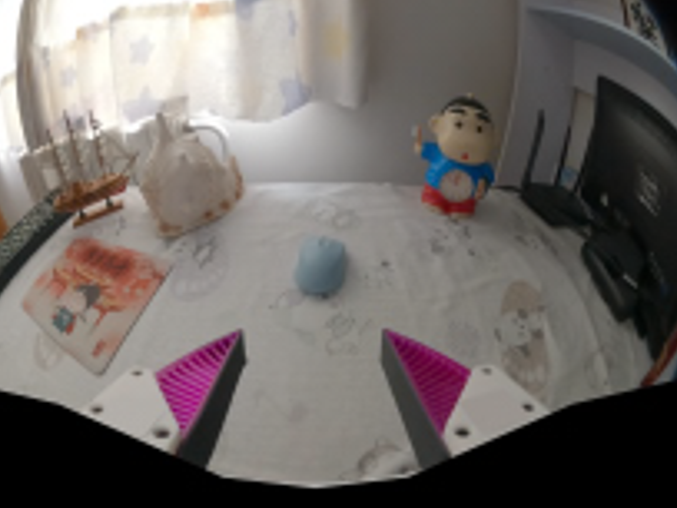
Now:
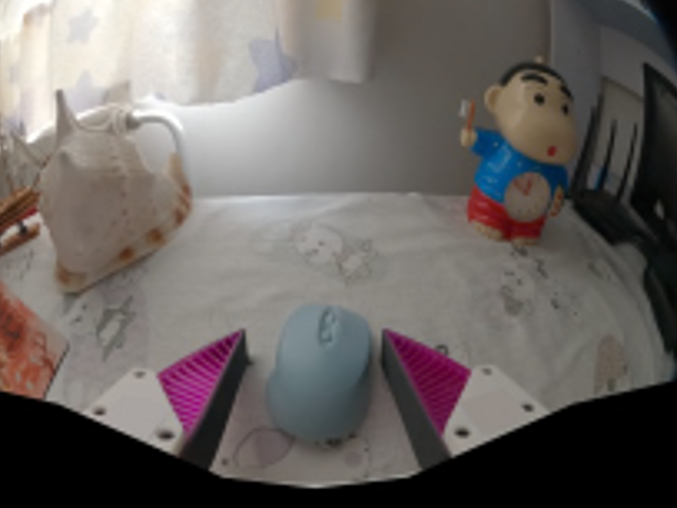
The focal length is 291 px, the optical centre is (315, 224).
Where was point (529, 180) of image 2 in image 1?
[457, 175]
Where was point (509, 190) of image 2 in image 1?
[443, 182]
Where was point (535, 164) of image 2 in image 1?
[459, 165]
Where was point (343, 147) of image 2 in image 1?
[345, 151]
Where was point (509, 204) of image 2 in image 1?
[444, 190]
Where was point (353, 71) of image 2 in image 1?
[351, 99]
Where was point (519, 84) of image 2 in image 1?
[448, 115]
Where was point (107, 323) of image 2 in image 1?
[200, 251]
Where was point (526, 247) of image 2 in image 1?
[459, 219]
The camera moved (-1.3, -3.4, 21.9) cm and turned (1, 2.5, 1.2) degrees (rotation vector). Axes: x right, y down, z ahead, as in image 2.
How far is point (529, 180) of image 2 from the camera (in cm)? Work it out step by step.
Same point in image 1: (457, 175)
Lens distortion: too large to triangulate
Depth ≈ 25.5 cm
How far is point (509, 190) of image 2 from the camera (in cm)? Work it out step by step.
Same point in image 1: (443, 182)
Lens distortion: too large to triangulate
Depth ≈ 27.4 cm
